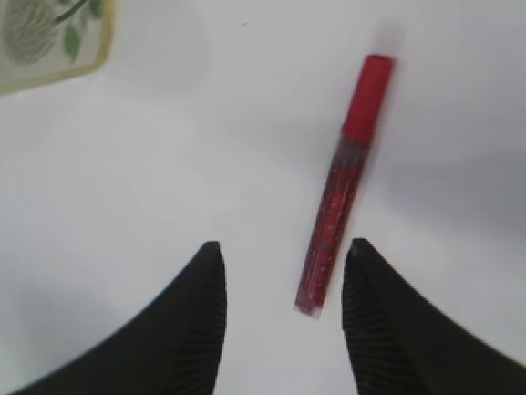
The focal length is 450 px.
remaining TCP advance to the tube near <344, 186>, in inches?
2.7 inches

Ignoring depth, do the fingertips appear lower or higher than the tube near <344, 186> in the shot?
Lower

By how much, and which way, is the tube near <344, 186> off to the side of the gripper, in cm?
Right: 2.8 centimetres

